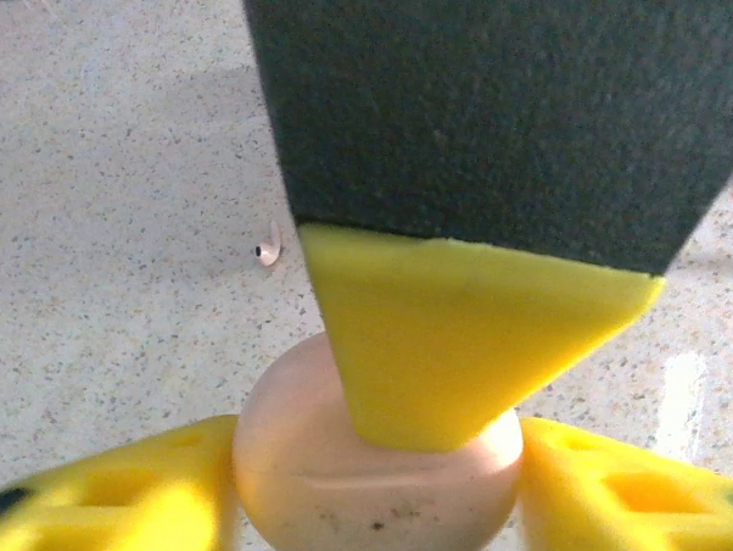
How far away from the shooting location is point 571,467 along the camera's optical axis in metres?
0.067

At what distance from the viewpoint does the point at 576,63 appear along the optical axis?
0.038m

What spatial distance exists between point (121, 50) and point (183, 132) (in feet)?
0.403

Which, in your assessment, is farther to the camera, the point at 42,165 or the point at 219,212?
the point at 42,165

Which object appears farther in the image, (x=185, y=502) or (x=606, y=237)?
(x=185, y=502)

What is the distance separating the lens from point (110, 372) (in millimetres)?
278

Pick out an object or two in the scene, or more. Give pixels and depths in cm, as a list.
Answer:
- table [116,135]: 35.8 cm
- charging case [348,519]: 7.0 cm

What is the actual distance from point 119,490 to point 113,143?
0.351 meters

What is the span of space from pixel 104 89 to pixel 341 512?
0.418 m

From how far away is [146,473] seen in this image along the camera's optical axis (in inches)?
2.71

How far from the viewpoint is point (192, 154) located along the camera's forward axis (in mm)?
339

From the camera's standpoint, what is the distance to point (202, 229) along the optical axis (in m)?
0.310

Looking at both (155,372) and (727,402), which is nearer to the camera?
(727,402)

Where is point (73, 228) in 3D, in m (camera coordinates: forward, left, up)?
(0.326, 0.202, 0.032)

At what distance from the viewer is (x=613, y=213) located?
0.136 ft

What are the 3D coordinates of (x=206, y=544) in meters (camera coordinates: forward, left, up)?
(0.068, 0.023, -0.039)

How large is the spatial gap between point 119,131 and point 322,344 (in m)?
0.355

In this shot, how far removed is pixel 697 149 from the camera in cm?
4.1
